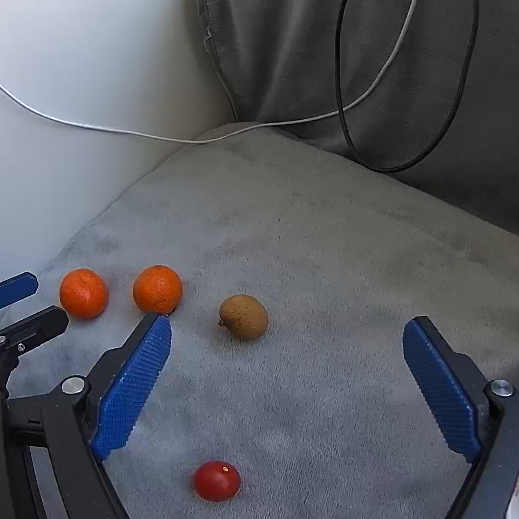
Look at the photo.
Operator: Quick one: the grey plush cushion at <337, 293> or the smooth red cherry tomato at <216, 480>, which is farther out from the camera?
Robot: the grey plush cushion
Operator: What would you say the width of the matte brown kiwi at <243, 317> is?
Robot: About 0.031 metres across.
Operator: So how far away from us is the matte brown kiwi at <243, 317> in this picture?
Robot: That's 0.189 metres.
